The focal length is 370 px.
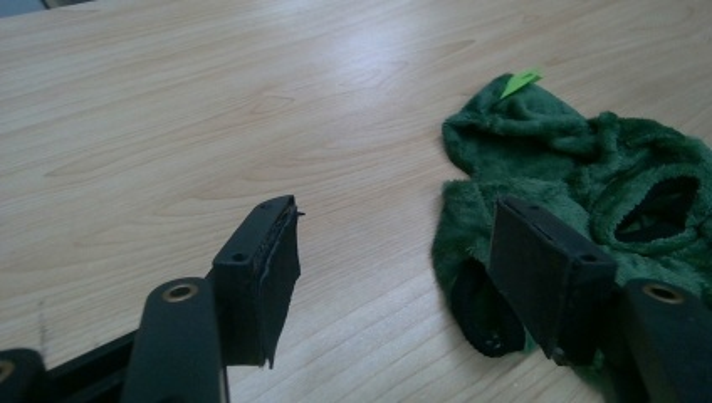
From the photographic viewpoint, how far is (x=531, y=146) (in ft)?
0.798

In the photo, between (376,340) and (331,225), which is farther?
(331,225)

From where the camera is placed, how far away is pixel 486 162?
23.3 cm

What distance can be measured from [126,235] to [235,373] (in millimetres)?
98

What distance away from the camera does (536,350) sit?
17.7 centimetres

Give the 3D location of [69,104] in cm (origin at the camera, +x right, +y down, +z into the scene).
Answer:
(-19.5, -6.6, 24.6)

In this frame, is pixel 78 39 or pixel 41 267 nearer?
pixel 41 267

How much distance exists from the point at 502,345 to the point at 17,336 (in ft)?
0.718

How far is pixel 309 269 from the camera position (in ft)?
0.632

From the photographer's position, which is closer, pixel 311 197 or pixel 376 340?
pixel 376 340

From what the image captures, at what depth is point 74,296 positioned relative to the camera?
177mm

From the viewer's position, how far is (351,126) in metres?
0.251

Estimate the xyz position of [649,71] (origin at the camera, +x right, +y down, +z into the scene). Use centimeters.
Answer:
(25.0, -11.2, 30.9)

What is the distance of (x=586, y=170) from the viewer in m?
0.212

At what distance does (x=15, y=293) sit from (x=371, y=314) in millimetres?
174

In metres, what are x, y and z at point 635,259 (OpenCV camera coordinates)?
(0.140, 0.029, 0.181)

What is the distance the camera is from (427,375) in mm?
168

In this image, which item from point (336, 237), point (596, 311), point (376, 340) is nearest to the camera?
point (596, 311)

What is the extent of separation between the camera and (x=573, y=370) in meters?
0.173

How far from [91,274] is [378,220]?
0.152 metres

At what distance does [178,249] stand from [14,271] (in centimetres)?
7.9

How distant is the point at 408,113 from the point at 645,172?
0.478 feet

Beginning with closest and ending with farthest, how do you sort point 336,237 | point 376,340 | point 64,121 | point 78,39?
point 376,340, point 336,237, point 64,121, point 78,39
